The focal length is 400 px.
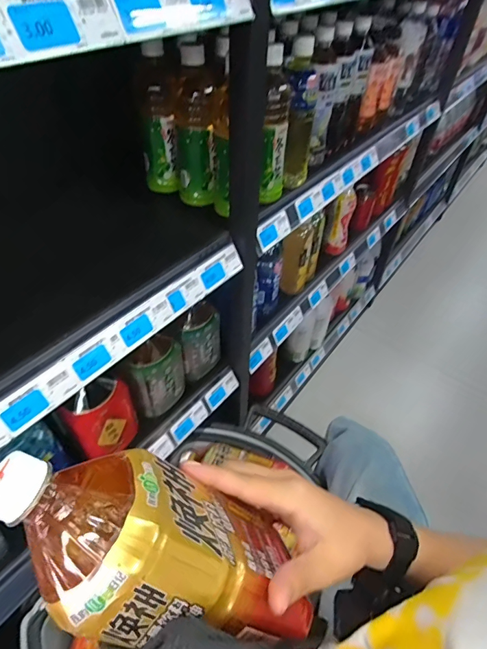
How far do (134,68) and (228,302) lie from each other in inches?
14.51

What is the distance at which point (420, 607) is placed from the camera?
9.40 inches

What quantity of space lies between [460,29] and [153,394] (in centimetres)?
114.0

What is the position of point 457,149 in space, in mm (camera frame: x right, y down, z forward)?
(1064, -867, 1970)

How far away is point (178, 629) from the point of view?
0.200m

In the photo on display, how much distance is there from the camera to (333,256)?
108.1 centimetres

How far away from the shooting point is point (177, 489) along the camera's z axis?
0.798ft

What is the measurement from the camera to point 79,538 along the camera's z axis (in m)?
0.193

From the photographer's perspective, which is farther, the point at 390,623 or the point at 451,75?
the point at 451,75

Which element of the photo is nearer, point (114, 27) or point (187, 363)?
point (114, 27)

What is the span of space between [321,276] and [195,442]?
50.4cm

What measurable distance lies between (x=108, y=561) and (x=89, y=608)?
0.078 feet

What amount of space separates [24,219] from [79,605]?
0.585 meters

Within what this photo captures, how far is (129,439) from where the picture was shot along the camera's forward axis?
64.7 cm

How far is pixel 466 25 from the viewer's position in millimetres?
1005

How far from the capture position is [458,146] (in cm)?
194.4

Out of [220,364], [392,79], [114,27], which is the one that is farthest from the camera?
[392,79]

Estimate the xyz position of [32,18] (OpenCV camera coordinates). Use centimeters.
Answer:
(-13.3, -19.2, 25.0)

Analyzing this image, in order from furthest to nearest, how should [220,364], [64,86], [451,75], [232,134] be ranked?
[451,75] → [220,364] → [64,86] → [232,134]

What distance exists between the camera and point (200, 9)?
33.6cm

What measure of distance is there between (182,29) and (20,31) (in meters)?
0.137

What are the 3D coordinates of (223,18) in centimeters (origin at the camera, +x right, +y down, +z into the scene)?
(-1.8, -27.5, 35.6)

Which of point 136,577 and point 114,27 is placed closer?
point 136,577
